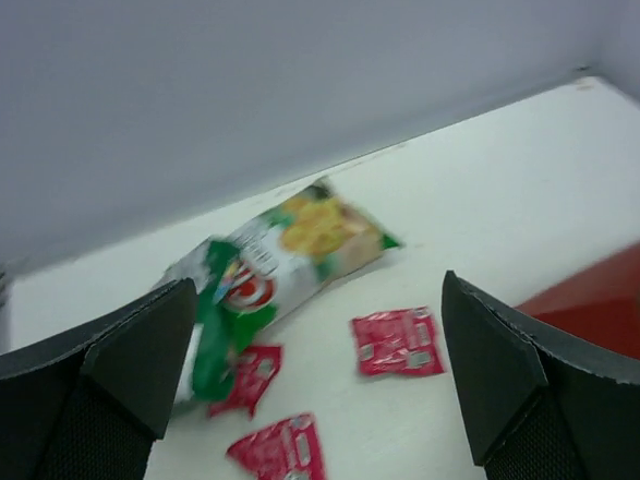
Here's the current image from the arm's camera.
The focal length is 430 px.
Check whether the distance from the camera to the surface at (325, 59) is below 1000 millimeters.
yes
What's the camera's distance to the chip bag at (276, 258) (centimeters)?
51.3 centimeters
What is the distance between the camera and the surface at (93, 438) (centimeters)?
9.0 centimeters
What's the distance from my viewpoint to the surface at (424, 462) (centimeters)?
44.7 centimeters
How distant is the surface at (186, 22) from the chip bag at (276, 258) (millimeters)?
301 millimeters
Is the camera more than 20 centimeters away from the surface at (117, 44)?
yes
